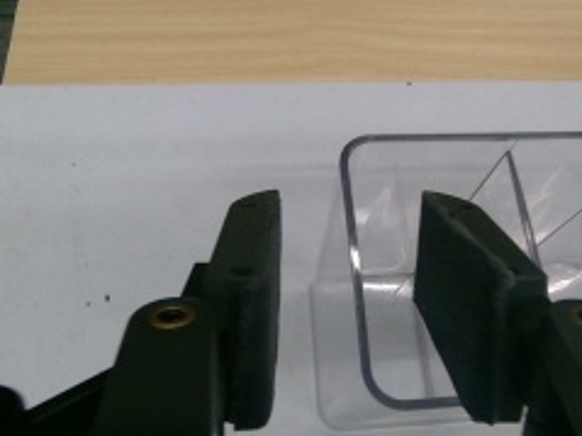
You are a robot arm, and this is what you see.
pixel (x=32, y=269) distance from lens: 21.3 cm.
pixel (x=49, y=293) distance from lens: 20.9 cm.
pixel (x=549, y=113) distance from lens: 25.1 cm.
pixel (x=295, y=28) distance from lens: 29.3 cm.
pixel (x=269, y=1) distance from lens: 29.9 cm.
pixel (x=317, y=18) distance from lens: 29.6 cm.
